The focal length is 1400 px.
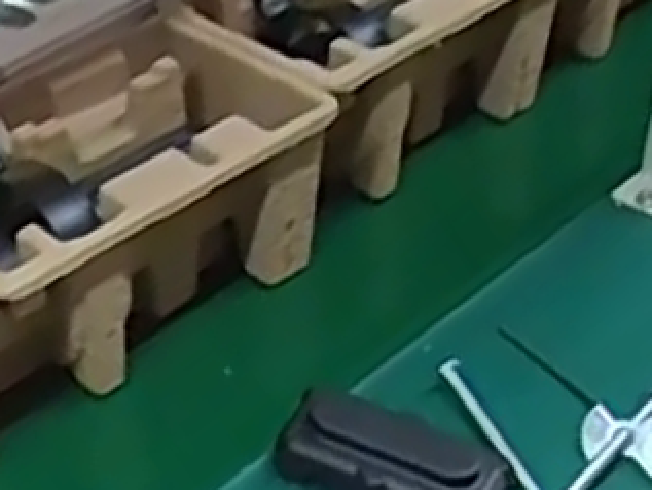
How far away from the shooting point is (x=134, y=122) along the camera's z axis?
78.8cm

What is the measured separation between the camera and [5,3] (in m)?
0.856

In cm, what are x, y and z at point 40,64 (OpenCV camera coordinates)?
(-16.3, -10.2, 79.1)

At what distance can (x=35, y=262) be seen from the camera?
63.7 centimetres

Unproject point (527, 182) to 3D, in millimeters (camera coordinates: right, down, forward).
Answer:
(138, -43, 981)

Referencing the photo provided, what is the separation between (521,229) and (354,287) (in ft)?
0.535

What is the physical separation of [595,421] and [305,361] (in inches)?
7.91

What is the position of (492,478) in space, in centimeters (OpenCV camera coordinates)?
(7.6, 10.8, 65.1)

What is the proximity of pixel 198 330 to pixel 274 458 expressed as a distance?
13.0cm

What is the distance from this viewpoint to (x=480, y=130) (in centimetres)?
95.6

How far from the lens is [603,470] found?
0.672m

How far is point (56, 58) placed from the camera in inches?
31.36

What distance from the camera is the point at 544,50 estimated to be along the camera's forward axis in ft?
3.076

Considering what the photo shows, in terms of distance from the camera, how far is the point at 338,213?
2.800 ft

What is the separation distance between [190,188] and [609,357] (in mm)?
307

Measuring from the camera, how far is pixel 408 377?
2.376 ft

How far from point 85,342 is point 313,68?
207mm
